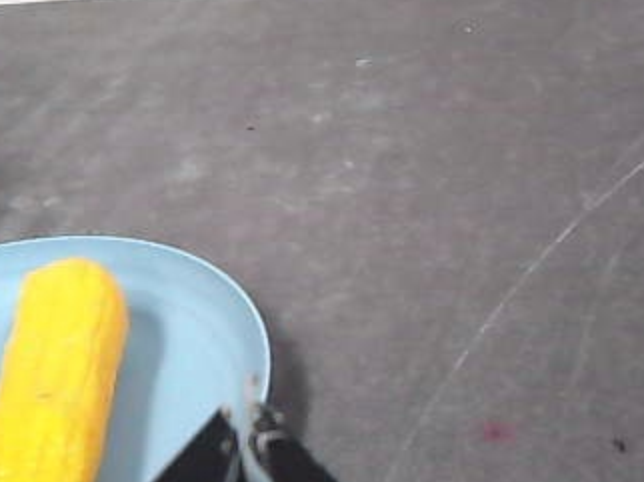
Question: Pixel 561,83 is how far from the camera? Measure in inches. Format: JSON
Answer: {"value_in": 20.5}

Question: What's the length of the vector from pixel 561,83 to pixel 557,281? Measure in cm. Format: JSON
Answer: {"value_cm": 19.5}

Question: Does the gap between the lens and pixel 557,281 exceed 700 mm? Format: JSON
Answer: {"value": false}

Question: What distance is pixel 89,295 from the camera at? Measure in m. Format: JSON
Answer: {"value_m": 0.319}

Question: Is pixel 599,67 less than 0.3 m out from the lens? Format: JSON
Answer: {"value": false}

